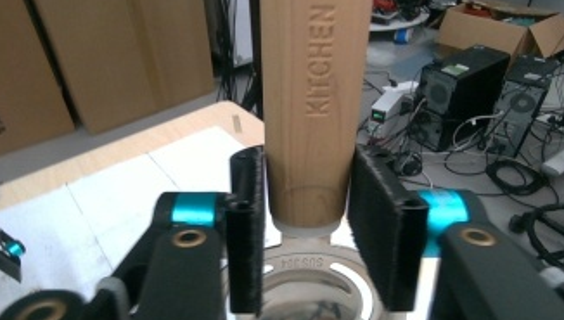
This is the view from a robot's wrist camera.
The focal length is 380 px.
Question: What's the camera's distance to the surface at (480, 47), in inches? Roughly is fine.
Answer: ~66 in

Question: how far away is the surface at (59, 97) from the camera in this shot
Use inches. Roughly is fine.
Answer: ~68 in

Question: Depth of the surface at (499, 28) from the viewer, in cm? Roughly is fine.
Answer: ~210 cm

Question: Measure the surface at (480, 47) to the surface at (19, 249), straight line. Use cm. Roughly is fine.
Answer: ~182 cm

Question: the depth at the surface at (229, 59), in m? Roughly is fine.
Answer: ~1.47 m

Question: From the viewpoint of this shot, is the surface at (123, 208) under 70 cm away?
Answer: yes

